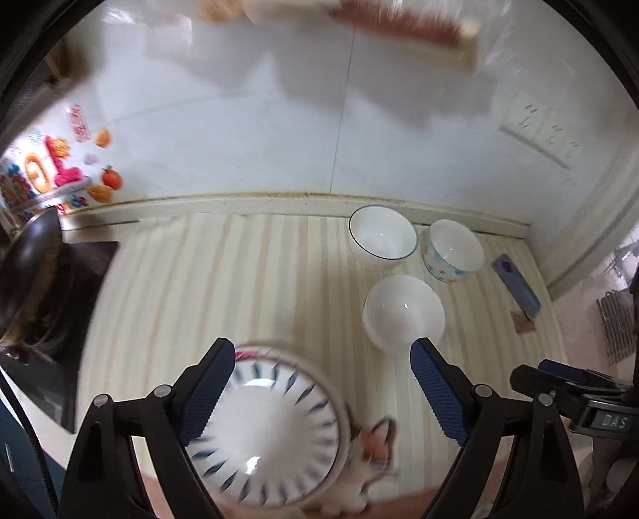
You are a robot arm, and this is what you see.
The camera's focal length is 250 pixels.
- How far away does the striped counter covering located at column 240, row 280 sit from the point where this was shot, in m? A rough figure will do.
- Approximately 0.36 metres.
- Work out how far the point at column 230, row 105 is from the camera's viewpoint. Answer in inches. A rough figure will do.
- Approximately 10 inches.
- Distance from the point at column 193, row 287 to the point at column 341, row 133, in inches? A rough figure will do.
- Approximately 13 inches.
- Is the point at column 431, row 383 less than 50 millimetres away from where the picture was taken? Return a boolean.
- False
